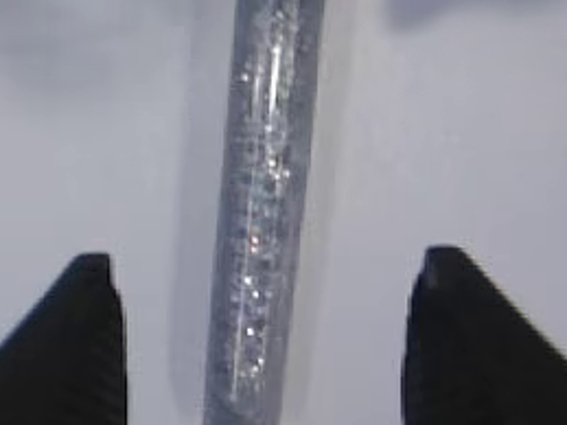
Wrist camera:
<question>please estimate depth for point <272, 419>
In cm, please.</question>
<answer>20.9 centimetres</answer>
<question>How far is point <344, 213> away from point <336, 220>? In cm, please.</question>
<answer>0.2 centimetres</answer>
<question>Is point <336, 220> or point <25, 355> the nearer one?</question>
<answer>point <25, 355></answer>
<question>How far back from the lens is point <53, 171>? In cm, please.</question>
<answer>19.5 centimetres</answer>
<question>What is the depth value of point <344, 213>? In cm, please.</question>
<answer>19.3 centimetres</answer>
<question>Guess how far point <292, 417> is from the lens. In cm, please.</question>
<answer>21.4 centimetres</answer>
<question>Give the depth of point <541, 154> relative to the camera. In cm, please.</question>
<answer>18.4 centimetres</answer>
